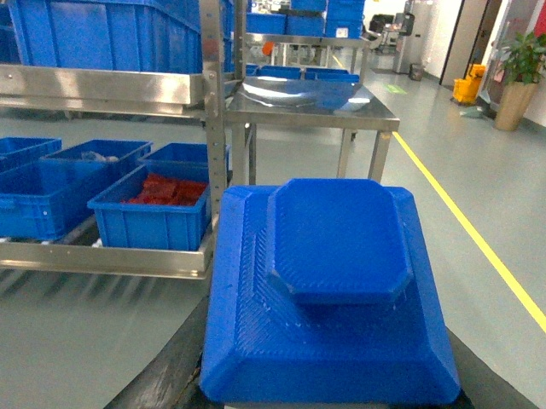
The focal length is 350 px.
Compute the depth of the spot at pixel (216, 151) in camera coordinates.
roughly 107.2 cm
How far is the spot at pixel (350, 382) to the spot at pixel (392, 288)?
roughly 2.0 cm
what is distance of the spot at pixel (392, 288) to the camera
roughly 5.7 cm
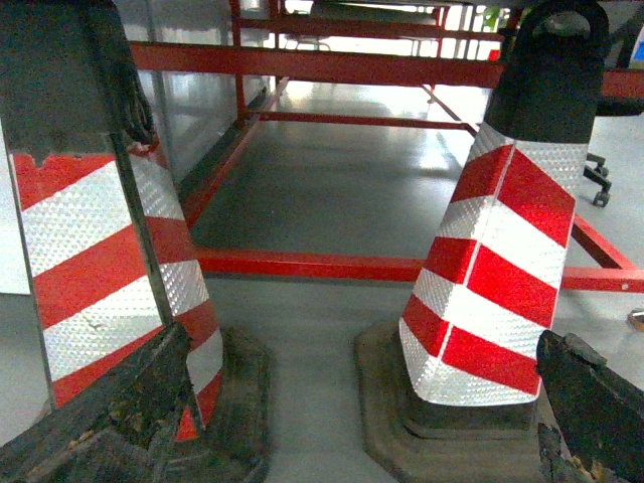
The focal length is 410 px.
Compute the depth of the spot at pixel (568, 362) in camera coordinates.
roughly 8.9 cm
How far is the spot at pixel (196, 362) to the spot at pixel (568, 362)?
roughly 53.0 cm
what is distance of the spot at pixel (193, 258) to the camera
roughly 56.4 cm
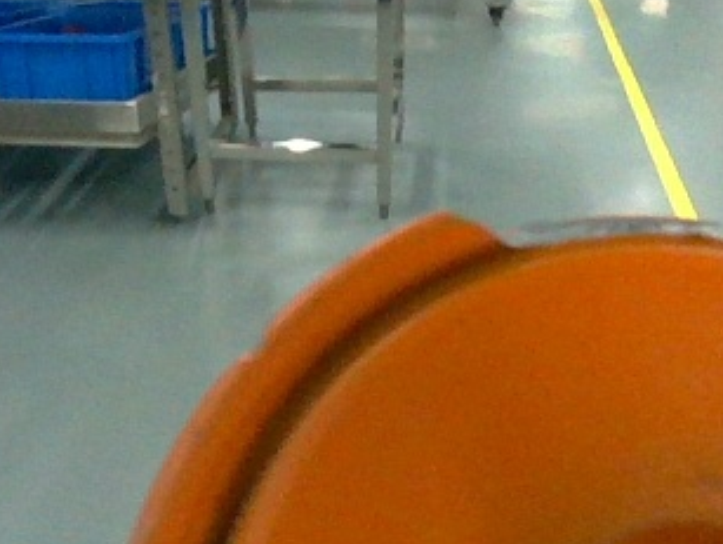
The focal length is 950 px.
Compute the depth of the spot at pixel (314, 467) in camera coordinates.
roughly 8.1 cm
How far is the spot at pixel (707, 335) to the spot at pixel (693, 509)?
roughly 1.5 cm
what is distance of the spot at pixel (707, 335) to the camera
roughly 8.2 cm
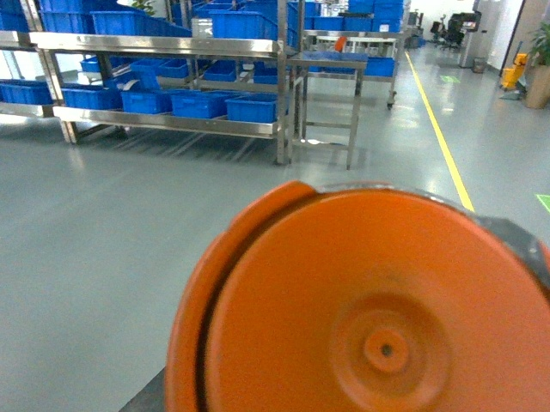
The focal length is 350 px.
Compute the depth of the spot at pixel (91, 40) in camera coordinates.
roughly 241.4 cm
How far is the spot at pixel (91, 40) to the spot at pixel (375, 360)?
roughly 297.9 cm
what is distance of the spot at pixel (375, 360) to the camera
roughly 7.9 cm
